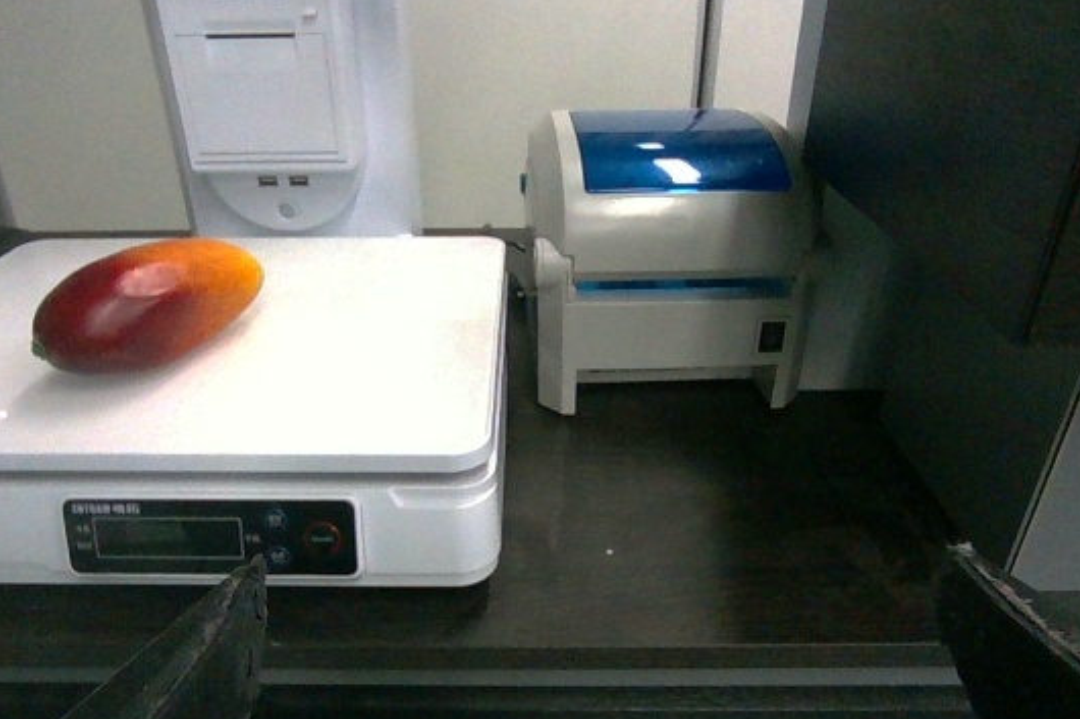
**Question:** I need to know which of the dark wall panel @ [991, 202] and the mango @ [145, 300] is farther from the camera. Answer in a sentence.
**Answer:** Between the dark wall panel @ [991, 202] and the mango @ [145, 300], the object deeper in the scene is the mango.

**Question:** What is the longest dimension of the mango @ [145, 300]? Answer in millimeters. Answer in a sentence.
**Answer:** At full length, the mango @ [145, 300] measures close to 114 millimeters.

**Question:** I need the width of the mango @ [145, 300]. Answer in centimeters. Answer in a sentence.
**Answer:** The span of the mango @ [145, 300] from edge to edge is 6 centimeters.

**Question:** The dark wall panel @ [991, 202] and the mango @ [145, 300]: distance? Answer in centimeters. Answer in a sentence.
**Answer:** The vector from the dark wall panel @ [991, 202] to the mango @ [145, 300] has a length of 36 centimeters.

